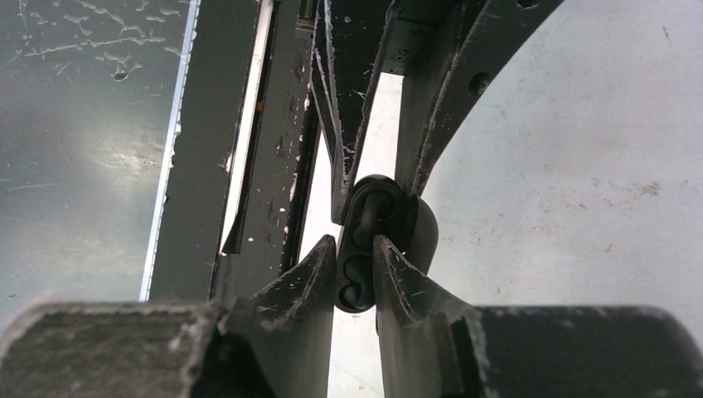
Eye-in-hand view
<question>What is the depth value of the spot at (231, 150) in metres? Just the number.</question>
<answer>0.315</answer>
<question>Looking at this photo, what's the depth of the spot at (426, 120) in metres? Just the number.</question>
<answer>0.136</answer>
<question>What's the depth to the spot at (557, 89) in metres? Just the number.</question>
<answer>0.285</answer>
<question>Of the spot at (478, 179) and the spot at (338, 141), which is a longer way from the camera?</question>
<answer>spot at (478, 179)</answer>
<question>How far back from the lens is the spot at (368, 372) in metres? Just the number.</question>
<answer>0.297</answer>
